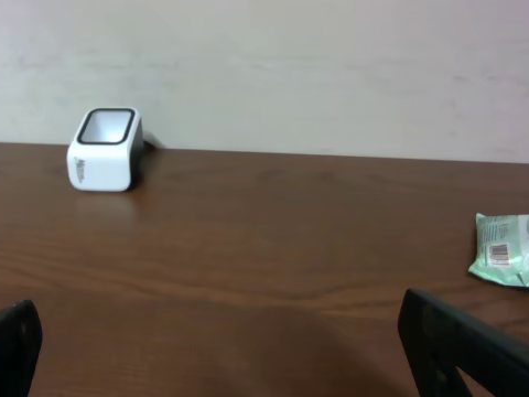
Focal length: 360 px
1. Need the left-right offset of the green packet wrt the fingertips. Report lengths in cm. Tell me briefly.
Estimate: 28.6 cm to the right.
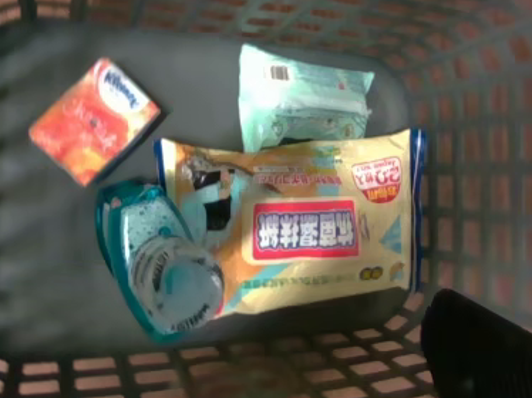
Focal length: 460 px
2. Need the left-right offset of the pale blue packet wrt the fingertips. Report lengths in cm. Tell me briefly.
Estimate: 7.7 cm to the right.
